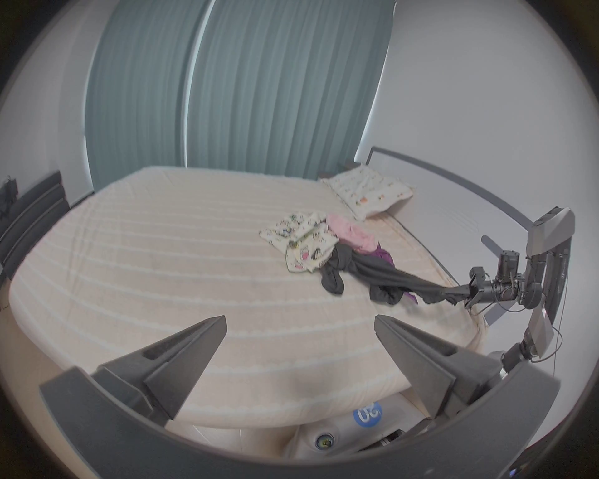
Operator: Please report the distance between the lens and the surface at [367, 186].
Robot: 104.7cm
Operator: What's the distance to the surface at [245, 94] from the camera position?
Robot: 111.5cm
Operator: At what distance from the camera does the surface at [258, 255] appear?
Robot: 50.7cm
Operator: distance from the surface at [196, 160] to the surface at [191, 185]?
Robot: 81.2cm
